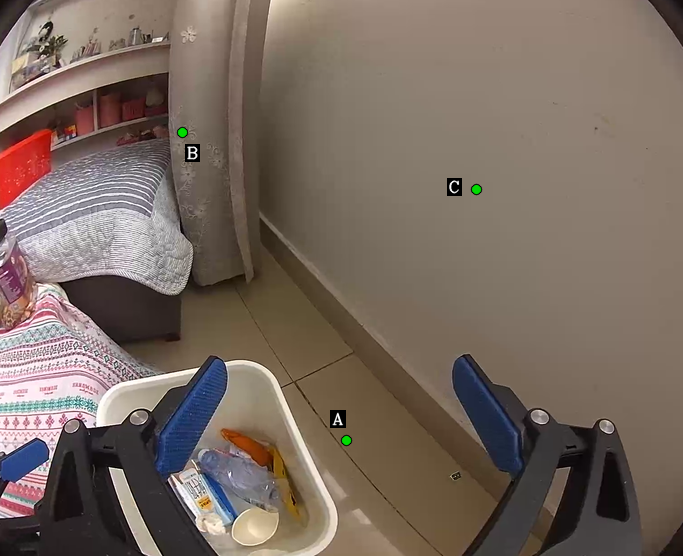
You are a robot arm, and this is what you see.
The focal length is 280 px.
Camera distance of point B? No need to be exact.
Looks like 0.45 meters.

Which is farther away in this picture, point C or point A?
Point A.

